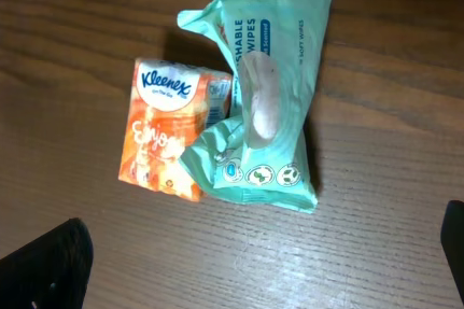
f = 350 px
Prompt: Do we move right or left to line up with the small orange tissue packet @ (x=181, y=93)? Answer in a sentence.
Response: In this image, the small orange tissue packet @ (x=181, y=93) sits on the gripper's left.

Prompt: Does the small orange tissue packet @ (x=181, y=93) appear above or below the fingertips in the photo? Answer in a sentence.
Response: In the photo, the small orange tissue packet @ (x=181, y=93) is above the fingertips.

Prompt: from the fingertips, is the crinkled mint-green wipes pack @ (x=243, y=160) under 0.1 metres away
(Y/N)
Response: Y.

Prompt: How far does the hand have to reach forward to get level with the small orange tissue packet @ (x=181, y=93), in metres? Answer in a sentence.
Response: The small orange tissue packet @ (x=181, y=93) lies ahead of the gripper tips, along the gripper axis, by 0.100 metres.

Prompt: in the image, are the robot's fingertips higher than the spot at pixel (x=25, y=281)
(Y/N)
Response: Y.

